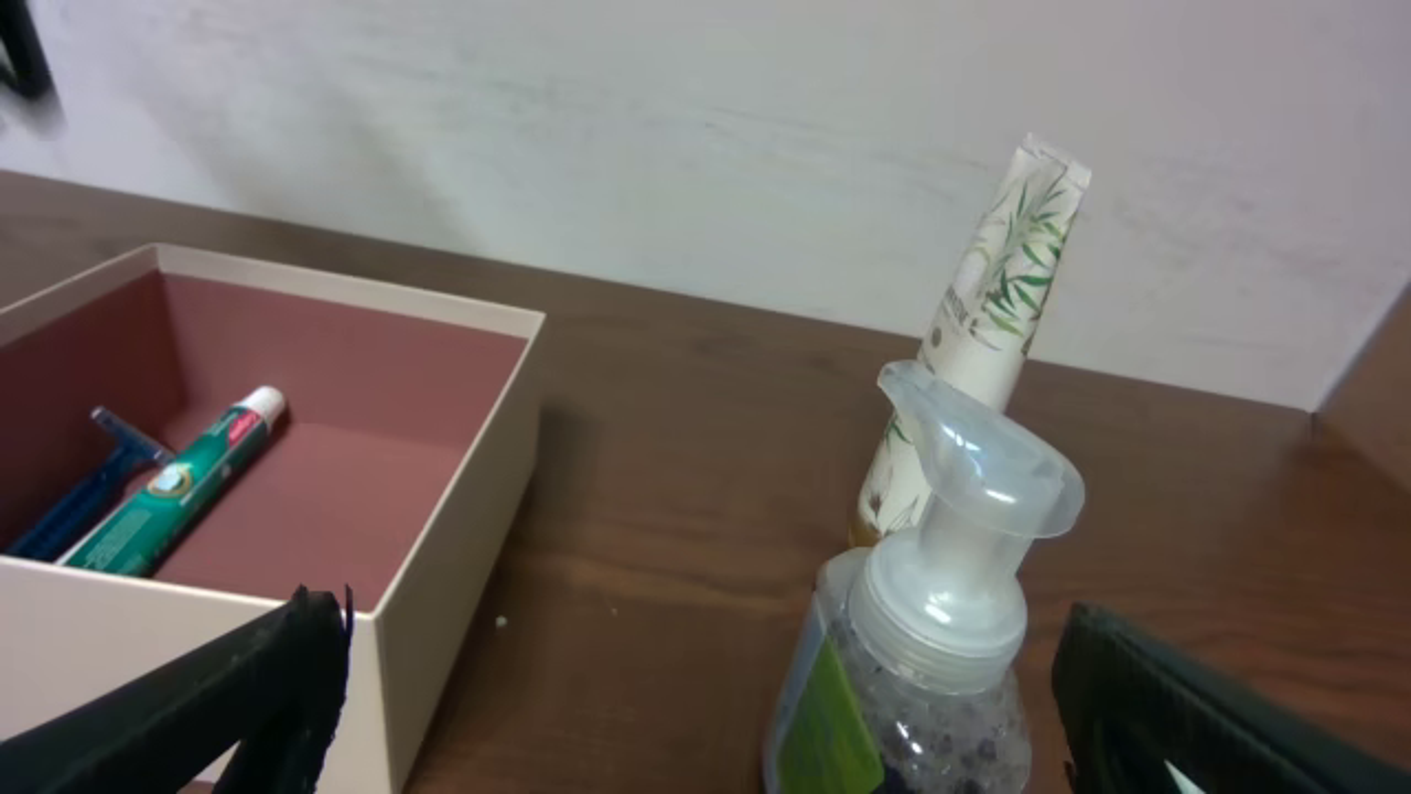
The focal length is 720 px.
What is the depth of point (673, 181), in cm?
57.0
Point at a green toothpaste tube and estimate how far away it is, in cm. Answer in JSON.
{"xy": [124, 548], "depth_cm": 27.6}
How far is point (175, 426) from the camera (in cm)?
35.8
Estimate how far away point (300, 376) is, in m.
0.37
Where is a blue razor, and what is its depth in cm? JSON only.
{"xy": [95, 495], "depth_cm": 30.2}
